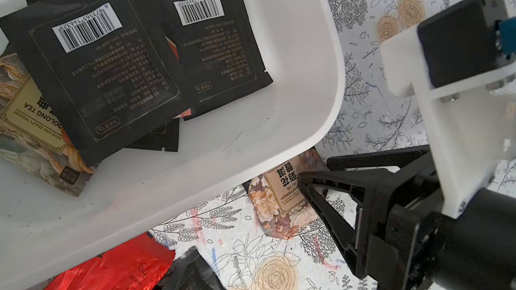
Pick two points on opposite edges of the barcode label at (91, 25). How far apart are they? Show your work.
Actual size: about 3.5 cm
Opposite edges: (59, 40), (116, 15)
Apparent size = sqrt((116 - 59)^2 + (40 - 15)^2) = 62 px
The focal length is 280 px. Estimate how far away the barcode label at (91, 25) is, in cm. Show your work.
Distance from the camera = focal length * actual size / apparent size = 280 * 3.5 / 62 = 15.8 cm
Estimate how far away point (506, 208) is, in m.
0.134
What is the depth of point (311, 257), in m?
0.240
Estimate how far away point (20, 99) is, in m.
0.161
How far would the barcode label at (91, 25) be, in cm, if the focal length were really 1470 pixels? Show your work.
Distance from the camera = focal length * actual size / apparent size = 1470 * 3.5 / 62 = 83.0 cm
